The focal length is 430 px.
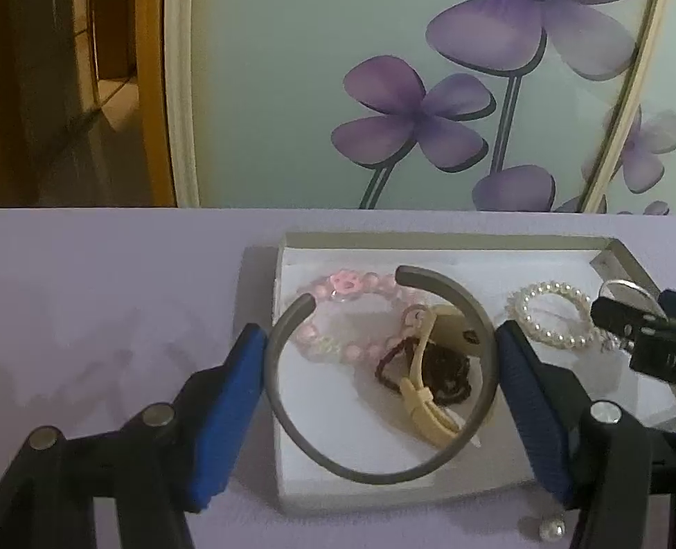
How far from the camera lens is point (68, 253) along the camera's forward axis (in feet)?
0.972

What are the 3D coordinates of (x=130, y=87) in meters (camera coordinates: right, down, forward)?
(-1.590, -1.329, 2.682)

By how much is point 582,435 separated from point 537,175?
79.9cm

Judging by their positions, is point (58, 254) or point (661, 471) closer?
point (661, 471)

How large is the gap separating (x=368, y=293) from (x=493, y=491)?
0.153 m

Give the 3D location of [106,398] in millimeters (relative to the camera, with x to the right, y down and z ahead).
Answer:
(-135, 74, 213)

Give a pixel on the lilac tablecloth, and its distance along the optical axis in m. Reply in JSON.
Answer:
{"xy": [73, 300], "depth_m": 0.261}

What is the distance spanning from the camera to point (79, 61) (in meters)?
1.932

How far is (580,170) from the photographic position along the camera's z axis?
0.755 metres

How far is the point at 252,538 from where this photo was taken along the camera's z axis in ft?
0.556

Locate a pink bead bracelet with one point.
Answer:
(343,283)

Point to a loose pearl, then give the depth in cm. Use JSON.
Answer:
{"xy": [553, 532], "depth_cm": 16.9}

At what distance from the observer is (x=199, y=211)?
35.1cm

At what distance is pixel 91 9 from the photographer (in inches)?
77.03

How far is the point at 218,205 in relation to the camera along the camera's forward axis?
736mm

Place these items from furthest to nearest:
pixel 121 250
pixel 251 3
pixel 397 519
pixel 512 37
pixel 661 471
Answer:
pixel 512 37 → pixel 251 3 → pixel 121 250 → pixel 397 519 → pixel 661 471

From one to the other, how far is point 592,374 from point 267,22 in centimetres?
58.3

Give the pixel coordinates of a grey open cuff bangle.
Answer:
(488, 358)

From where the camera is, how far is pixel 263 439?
0.689 feet

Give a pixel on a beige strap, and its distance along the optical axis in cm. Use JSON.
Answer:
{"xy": [430, 408], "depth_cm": 20.2}

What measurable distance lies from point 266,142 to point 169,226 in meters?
0.374

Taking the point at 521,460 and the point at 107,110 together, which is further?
the point at 107,110
